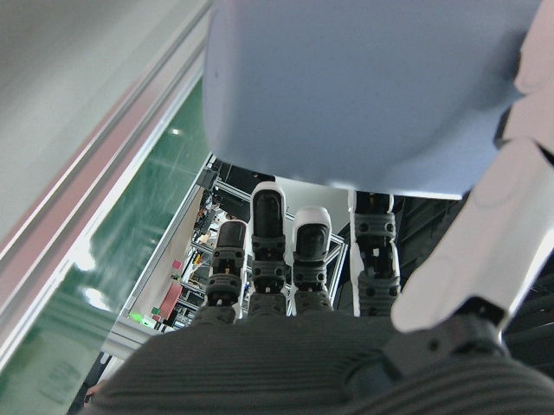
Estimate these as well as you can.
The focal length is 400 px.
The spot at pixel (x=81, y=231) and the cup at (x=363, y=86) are 24.4 cm apart.
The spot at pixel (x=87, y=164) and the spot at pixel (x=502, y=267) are 29.0 cm apart.
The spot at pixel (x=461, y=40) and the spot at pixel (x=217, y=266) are 14.3 cm apart.
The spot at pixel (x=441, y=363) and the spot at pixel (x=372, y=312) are 11.1 cm apart.
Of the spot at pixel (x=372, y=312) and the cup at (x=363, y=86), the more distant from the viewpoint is the spot at pixel (x=372, y=312).
